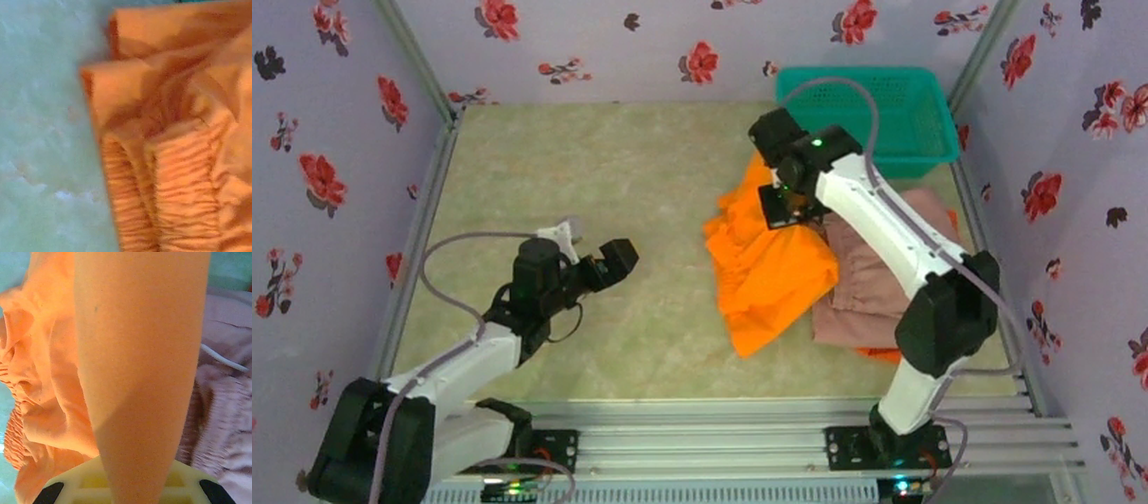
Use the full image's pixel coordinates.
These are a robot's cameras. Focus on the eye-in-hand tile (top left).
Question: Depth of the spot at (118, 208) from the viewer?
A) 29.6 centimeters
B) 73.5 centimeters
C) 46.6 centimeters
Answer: A

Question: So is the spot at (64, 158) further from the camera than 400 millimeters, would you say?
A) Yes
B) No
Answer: B

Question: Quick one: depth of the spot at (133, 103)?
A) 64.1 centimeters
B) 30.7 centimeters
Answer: B

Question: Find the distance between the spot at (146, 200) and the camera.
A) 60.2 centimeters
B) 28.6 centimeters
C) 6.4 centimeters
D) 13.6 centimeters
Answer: B

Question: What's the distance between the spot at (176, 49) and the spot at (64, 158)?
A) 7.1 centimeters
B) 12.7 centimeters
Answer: B

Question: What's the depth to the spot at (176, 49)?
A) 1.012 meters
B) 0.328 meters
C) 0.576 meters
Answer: B

